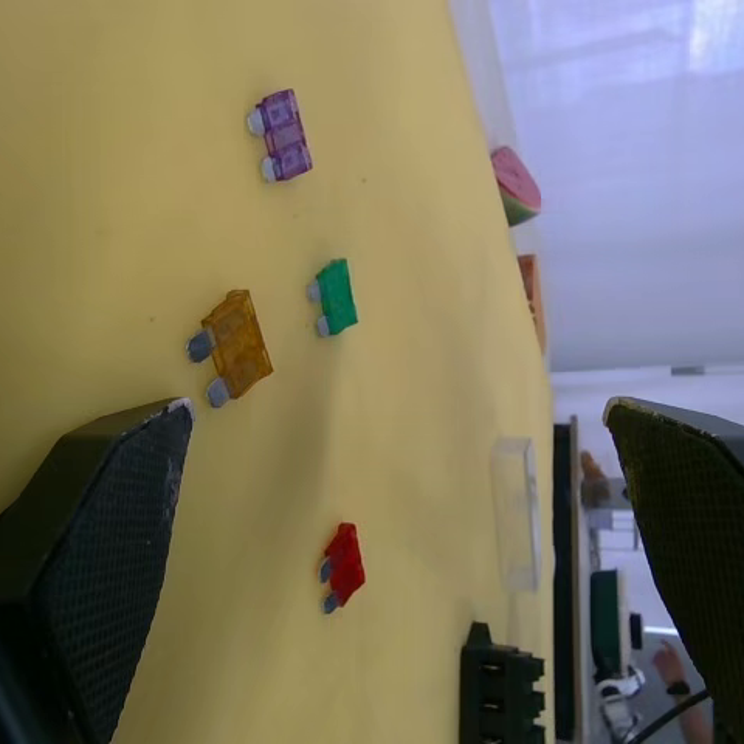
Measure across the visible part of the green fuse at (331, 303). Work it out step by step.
Real size: about 1.8 cm
Edges: (325, 268), (337, 333)
Apparent size = sqrt((337 - 325)^2 + (333 - 268)^2) = 66 px
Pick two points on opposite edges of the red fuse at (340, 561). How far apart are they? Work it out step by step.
Real size: about 2.0 cm
Edges: (337, 529), (345, 605)
Apparent size = sqrt((345 - 337)^2 + (605 - 529)^2) = 76 px
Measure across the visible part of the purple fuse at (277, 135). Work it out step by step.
Real size: about 1.8 cm
Edges: (268, 97), (288, 178)
Apparent size = sqrt((288 - 268)^2 + (178 - 97)^2) = 83 px
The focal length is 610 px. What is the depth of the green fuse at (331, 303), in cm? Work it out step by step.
Depth = focal length * real size / apparent size = 610 * 1.8 / 66 = 16.6 cm
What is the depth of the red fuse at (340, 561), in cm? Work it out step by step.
Depth = focal length * real size / apparent size = 610 * 2.0 / 76 = 16.1 cm
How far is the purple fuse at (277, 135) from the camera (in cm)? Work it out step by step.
Depth = focal length * real size / apparent size = 610 * 1.8 / 83 = 13.2 cm
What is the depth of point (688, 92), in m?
0.804
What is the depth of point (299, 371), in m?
0.148
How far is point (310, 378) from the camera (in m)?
0.153
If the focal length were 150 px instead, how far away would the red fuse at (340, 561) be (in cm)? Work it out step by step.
Depth = focal length * real size / apparent size = 150 * 2.0 / 76 = 3.9 cm
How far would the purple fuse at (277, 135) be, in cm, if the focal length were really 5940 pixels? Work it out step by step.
Depth = focal length * real size / apparent size = 5940 * 1.8 / 83 = 128.8 cm
